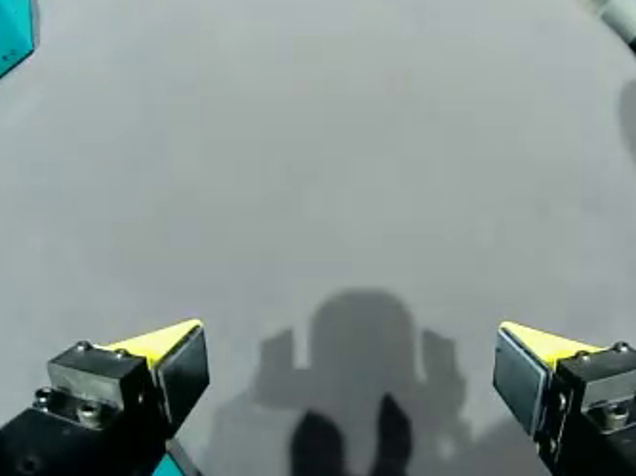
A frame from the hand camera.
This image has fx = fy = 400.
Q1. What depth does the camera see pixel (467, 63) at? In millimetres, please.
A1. 328 millimetres

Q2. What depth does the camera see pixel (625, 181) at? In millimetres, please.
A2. 289 millimetres

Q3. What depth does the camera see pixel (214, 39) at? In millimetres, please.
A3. 344 millimetres

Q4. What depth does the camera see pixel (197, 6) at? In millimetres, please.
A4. 360 millimetres

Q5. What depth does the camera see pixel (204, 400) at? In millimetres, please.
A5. 255 millimetres

